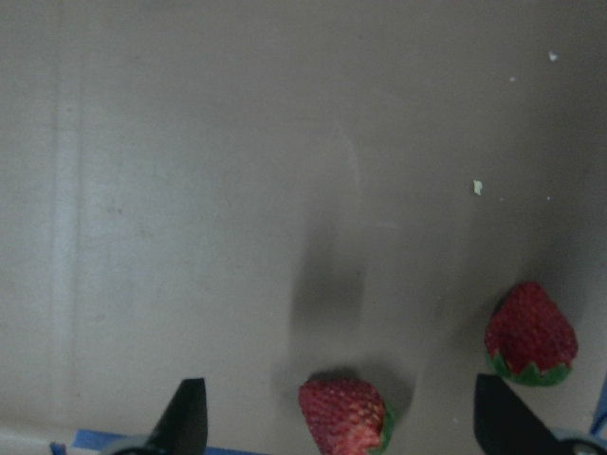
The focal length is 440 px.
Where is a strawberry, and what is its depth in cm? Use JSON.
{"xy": [529, 336], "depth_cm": 15.9}
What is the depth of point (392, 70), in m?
0.164
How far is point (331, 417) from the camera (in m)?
0.168
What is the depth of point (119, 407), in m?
0.195
